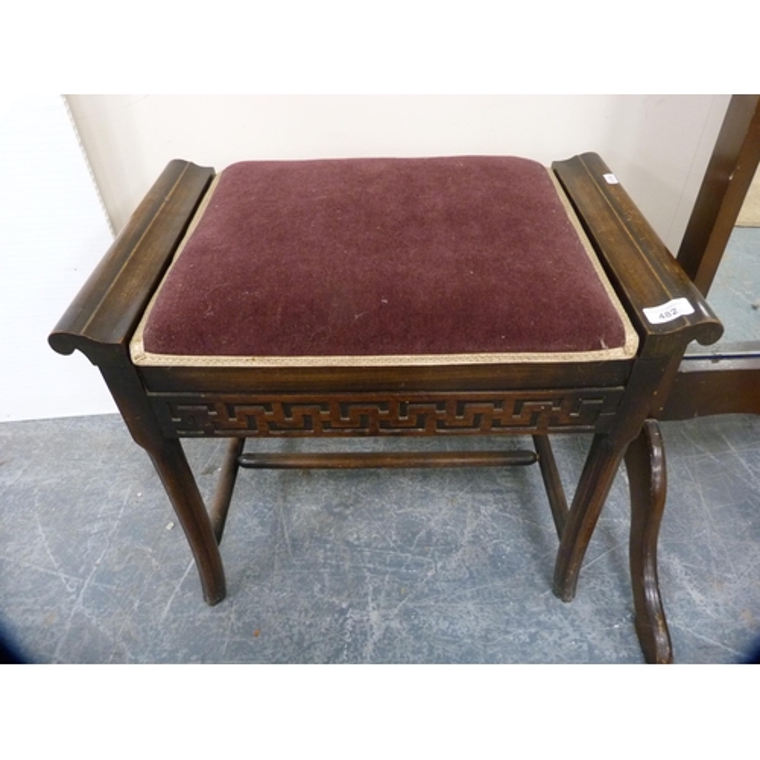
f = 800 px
Find the distance between the scrolled arm rest near (x=133, y=266) and the camera. (in mm) No need to be exact. Leave out the unit. 734
ok so the velvet upholstered cushion near (x=383, y=266) or the stool seat near (x=395, y=332), which is the big one stool seat
Say the depth of the stool seat near (x=395, y=332). (in mm) No need to be exact. Leave out the unit. 666
